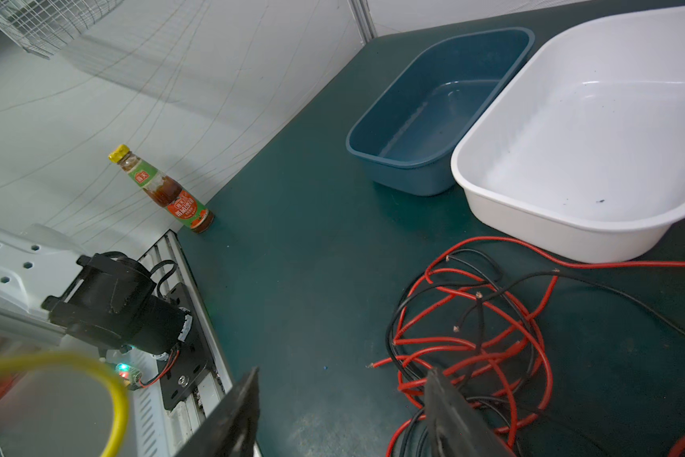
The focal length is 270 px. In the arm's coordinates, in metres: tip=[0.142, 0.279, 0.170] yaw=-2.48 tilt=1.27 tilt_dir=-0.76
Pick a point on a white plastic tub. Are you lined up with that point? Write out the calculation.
White plastic tub: pixel (581, 162)
Where the gripper would land if lowered vertically: (433, 447)
Offset right in the image: about 0.201 m
Offset up in the image: about 0.202 m
Image right, in the arm's axes = (cos(yaw), sin(yaw)) = (cos(-2.48), sin(-2.48)) = (-0.789, -0.614)
Image up, in the arm's axes = (-sin(yaw), cos(yaw)) = (0.614, -0.789)
Move = offset right * image right + offset up * image up = 0.201 * (-0.789, -0.614) + 0.202 * (0.614, -0.789) = (-0.035, -0.283) m
Goal = tip + move = (0.142, 0.279) + (-0.035, -0.283) = (0.107, -0.004) m
Length of the move = sqrt((-0.035)^2 + (-0.283)^2) = 0.285 m
Lined up (within 0.02 m)? 0.285 >= 0.02, so no
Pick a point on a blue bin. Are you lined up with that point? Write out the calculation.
Blue bin: pixel (403, 138)
Where the gripper would land if lowered vertically: (433, 447)
Offset right in the image: about 0.046 m (measured parallel to the ground, though from here the point appears left of the landing spot)
Offset up in the image: about 0.362 m
Image right, in the arm's axes = (cos(yaw), sin(yaw)) = (cos(-2.48), sin(-2.48)) = (-0.789, -0.614)
Image up, in the arm's axes = (-sin(yaw), cos(yaw)) = (0.614, -0.789)
Move = offset right * image right + offset up * image up = 0.046 * (-0.789, -0.614) + 0.362 * (0.614, -0.789) = (0.186, -0.314) m
Goal = tip + move = (0.142, 0.279) + (0.186, -0.314) = (0.328, -0.035) m
Length of the move = sqrt(0.186^2 + (-0.314)^2) = 0.365 m
Lined up (within 0.02 m)? 0.365 >= 0.02, so no
